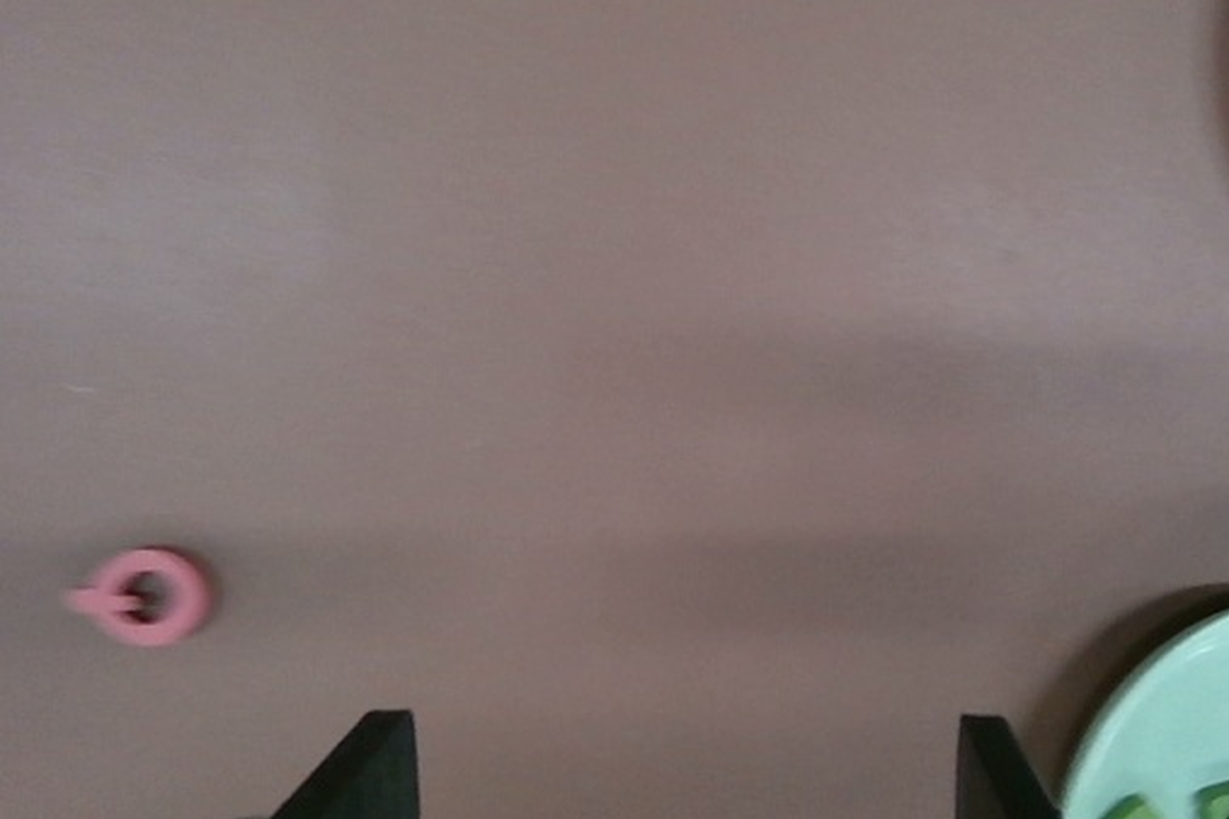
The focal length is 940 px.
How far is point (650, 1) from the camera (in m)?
0.322
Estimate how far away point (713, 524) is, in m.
0.347
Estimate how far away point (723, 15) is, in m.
0.327
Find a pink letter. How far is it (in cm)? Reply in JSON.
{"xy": [139, 599], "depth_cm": 31.0}
